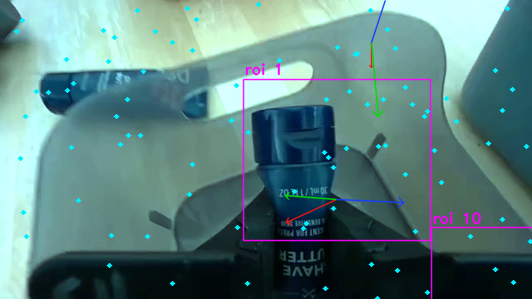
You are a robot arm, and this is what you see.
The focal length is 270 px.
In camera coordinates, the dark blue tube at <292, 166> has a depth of 81 mm.
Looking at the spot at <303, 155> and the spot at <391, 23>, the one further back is the spot at <391, 23>.
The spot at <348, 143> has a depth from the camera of 166 mm.
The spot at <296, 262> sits 79 mm from the camera.
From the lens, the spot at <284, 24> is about 226 mm away.
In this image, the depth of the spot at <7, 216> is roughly 156 mm.
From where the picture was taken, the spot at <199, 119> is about 182 mm away.
